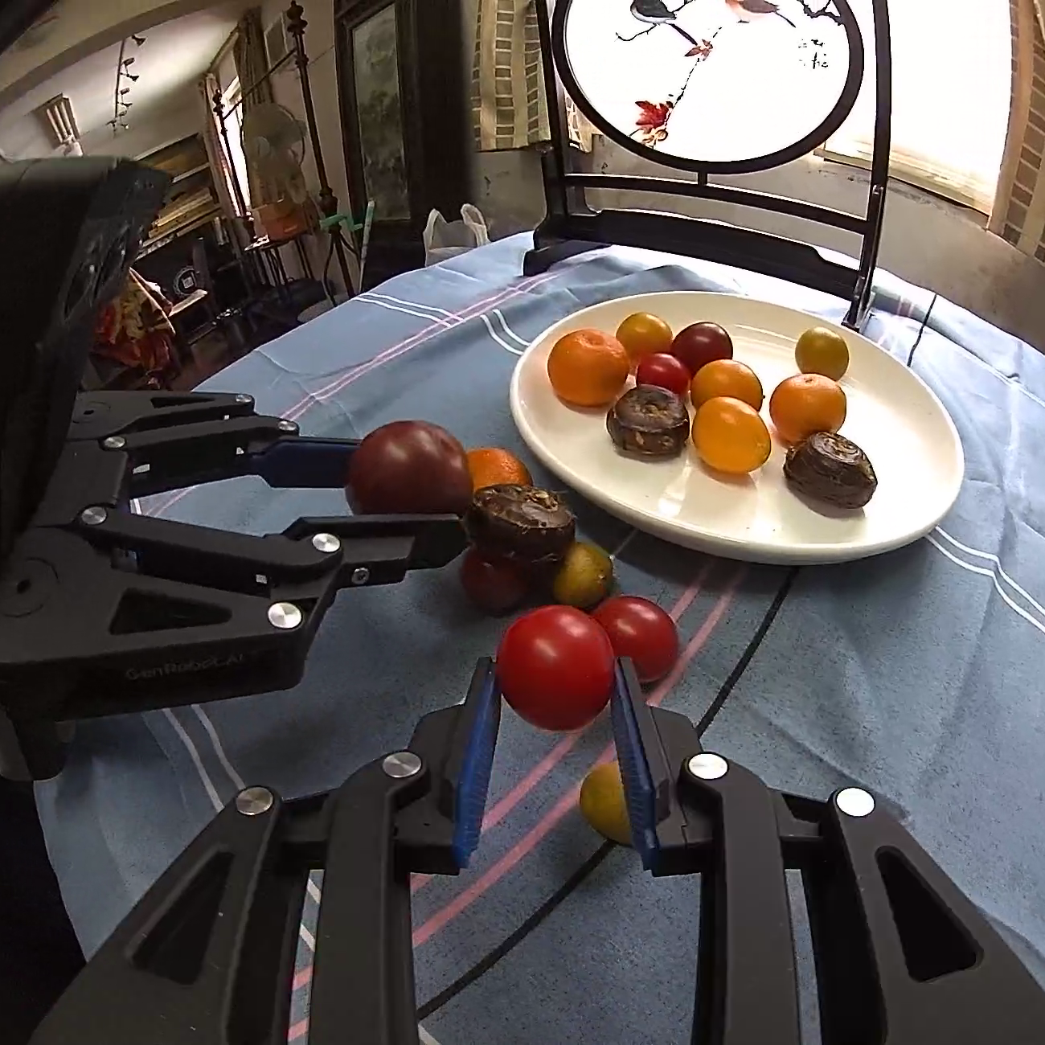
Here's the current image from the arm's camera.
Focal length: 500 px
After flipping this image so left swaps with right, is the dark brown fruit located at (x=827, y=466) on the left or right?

left

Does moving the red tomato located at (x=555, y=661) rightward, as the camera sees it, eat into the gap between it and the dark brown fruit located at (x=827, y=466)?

yes

